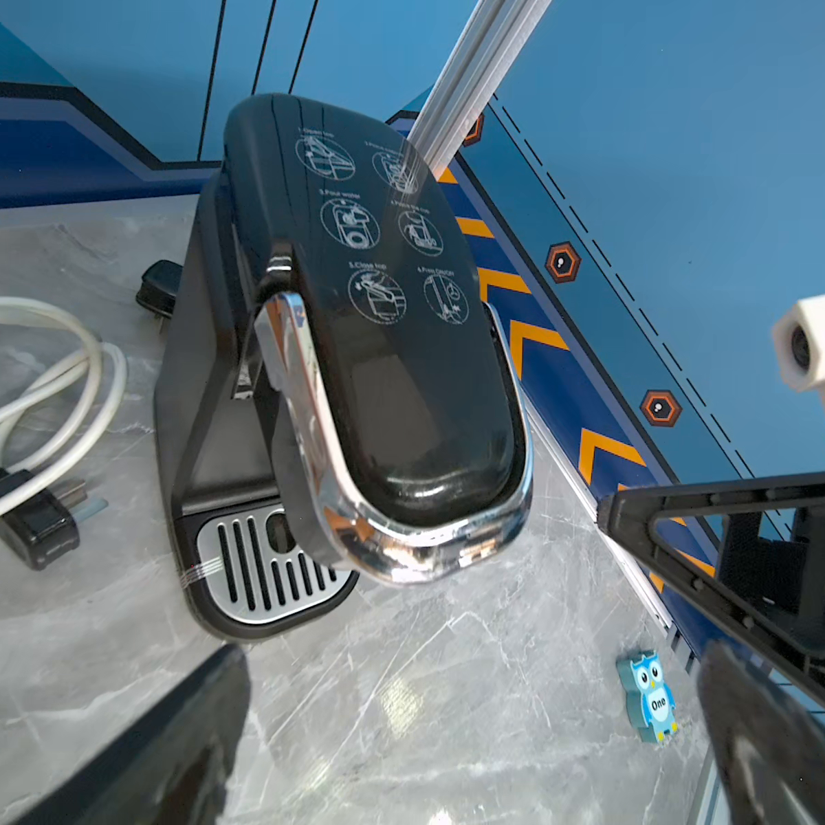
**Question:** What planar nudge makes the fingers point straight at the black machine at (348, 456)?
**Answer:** That's 41 mm left and 9 mm up.

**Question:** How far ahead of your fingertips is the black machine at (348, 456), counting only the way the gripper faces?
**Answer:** The black machine at (348, 456) is 61 mm ahead.

